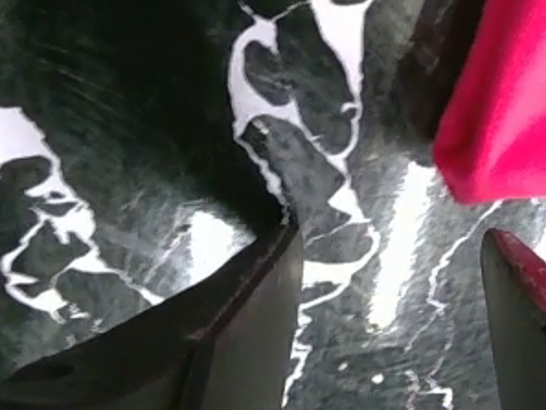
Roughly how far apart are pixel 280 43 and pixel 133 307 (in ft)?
0.221

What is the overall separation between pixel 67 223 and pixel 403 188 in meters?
0.066

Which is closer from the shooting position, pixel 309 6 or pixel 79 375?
pixel 79 375

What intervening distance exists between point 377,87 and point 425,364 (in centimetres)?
10.2

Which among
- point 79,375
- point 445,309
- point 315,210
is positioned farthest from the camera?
point 445,309

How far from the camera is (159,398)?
0.236 ft

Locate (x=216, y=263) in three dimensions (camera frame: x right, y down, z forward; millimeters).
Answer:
(-11, 12, 154)

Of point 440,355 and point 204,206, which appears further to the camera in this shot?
point 440,355

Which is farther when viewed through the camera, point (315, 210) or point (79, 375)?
point (315, 210)

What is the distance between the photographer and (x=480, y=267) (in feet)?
0.585

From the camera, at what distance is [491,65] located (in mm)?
118

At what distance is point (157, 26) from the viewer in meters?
0.113

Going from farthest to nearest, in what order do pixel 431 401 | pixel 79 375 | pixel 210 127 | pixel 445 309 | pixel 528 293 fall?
pixel 431 401, pixel 445 309, pixel 210 127, pixel 528 293, pixel 79 375

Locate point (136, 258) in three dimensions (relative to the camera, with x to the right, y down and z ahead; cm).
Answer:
(-2.6, 1.0, 14.7)

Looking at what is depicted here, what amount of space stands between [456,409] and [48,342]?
0.428 feet

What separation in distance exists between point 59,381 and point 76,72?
0.058 m

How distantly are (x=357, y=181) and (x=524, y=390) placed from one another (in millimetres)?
59

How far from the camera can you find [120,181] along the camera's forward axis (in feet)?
0.435

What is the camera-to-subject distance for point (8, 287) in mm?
144

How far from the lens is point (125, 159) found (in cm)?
13.0

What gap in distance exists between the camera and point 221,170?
13.6 centimetres

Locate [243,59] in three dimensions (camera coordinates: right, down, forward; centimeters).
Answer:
(-0.5, -2.4, 12.1)

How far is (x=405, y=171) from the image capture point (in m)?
0.148
